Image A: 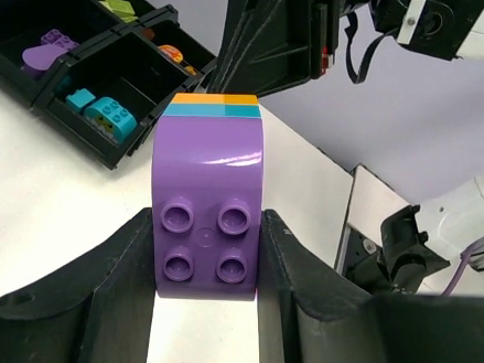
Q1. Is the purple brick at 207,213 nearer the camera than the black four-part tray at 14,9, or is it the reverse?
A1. The purple brick sits closer.

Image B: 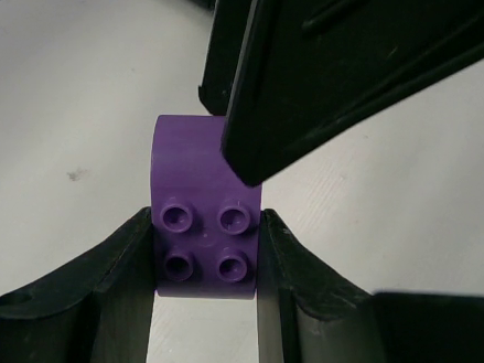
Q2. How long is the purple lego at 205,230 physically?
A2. Roughly 0.054 m.

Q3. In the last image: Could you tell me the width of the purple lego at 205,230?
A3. I'd put it at 0.031 m.

